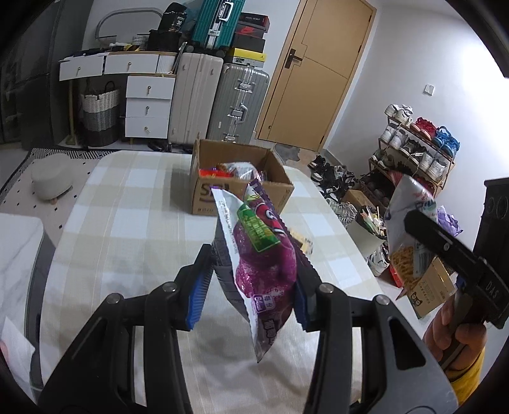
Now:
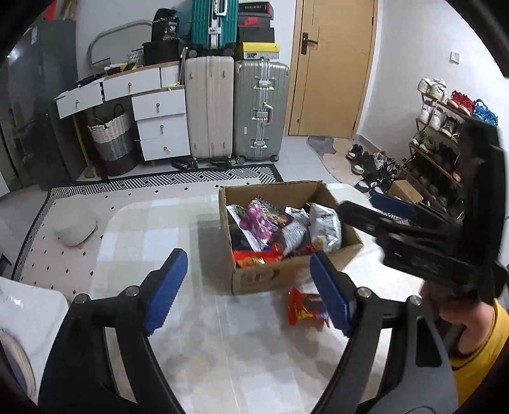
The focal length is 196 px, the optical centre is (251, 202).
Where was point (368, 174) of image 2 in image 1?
[325, 180]
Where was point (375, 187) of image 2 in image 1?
[331, 193]
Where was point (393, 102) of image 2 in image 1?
[362, 123]
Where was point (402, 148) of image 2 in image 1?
[362, 165]
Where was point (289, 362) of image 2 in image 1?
hidden
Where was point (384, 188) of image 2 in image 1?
[339, 195]
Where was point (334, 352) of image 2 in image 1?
hidden
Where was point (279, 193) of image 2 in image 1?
[238, 152]
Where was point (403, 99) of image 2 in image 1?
[372, 122]
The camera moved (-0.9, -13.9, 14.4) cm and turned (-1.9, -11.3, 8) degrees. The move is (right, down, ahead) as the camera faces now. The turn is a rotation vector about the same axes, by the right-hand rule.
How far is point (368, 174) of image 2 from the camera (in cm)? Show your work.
Match in image 1: (325, 180)
Lens distortion: too large to triangulate
Depth ≈ 165.4 cm
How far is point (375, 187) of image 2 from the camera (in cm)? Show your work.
Match in image 1: (331, 193)
Lens distortion: too large to triangulate
Depth ≈ 154.8 cm
